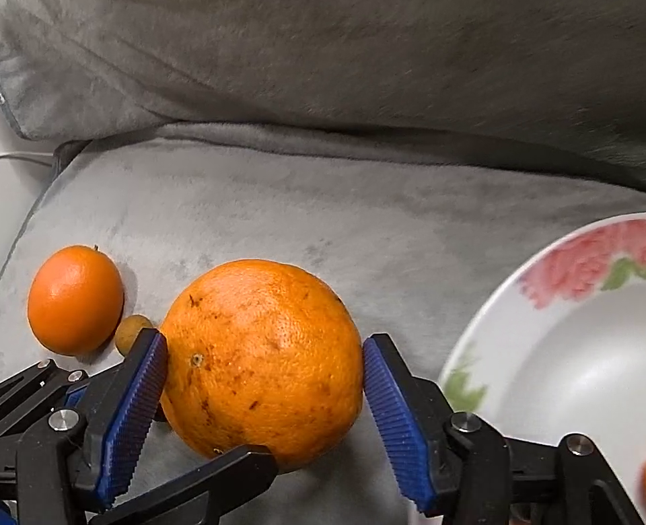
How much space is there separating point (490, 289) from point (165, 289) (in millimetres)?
189

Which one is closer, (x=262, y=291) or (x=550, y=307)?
(x=262, y=291)

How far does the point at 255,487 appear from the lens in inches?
4.00

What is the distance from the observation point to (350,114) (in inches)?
8.10

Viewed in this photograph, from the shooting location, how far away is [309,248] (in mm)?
221

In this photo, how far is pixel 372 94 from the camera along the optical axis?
18.0cm

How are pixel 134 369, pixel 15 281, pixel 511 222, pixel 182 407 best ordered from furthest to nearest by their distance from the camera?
pixel 15 281
pixel 511 222
pixel 182 407
pixel 134 369

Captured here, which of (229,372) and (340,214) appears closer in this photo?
(229,372)

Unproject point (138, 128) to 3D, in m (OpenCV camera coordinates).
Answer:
(-0.157, -0.116, 0.318)

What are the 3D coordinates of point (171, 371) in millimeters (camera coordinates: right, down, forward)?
(-46, 35, 120)

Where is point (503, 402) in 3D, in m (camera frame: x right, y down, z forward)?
(0.069, 0.053, 0.139)

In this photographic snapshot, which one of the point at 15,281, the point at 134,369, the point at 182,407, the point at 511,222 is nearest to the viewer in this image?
the point at 134,369

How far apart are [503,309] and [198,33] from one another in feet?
0.62

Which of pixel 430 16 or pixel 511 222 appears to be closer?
pixel 430 16

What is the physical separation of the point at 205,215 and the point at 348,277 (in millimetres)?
112

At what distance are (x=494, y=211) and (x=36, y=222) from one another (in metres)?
0.42

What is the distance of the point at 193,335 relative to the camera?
0.12m

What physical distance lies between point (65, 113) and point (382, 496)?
1.245 ft

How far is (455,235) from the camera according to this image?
19.2 cm

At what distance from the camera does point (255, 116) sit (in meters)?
0.26

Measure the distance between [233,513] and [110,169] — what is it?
30.5cm

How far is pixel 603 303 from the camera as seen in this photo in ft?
0.45

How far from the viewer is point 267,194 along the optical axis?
0.25 m
